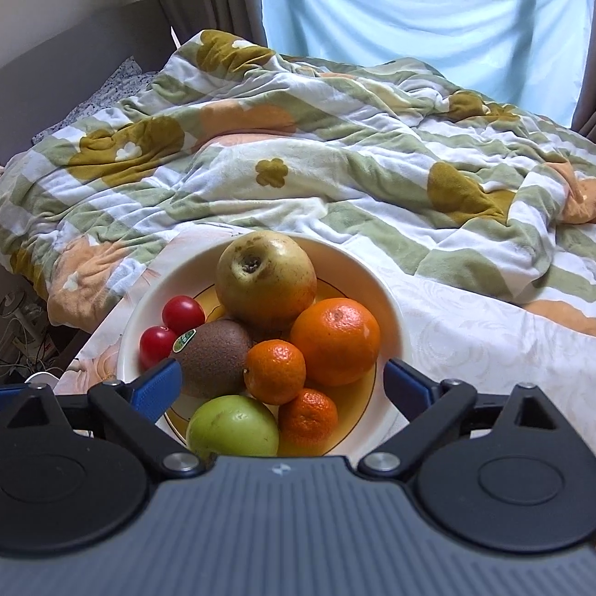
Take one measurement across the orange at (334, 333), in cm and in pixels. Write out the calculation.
Physical size ≈ 5.4 cm
Edges: (319, 301), (357, 379)
Size in the image = √((357 − 319)² + (379 − 301)²) = 87 px
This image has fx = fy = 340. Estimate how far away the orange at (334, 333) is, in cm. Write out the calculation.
Depth = focal length × physical size / size in the image = 340 × 5.4 / 87 = 21.1 cm
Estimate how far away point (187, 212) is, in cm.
63.3
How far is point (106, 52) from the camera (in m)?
0.953
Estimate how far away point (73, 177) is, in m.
0.708
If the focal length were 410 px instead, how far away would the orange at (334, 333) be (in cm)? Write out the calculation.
Depth = focal length × physical size / size in the image = 410 × 5.4 / 87 = 25.4 cm
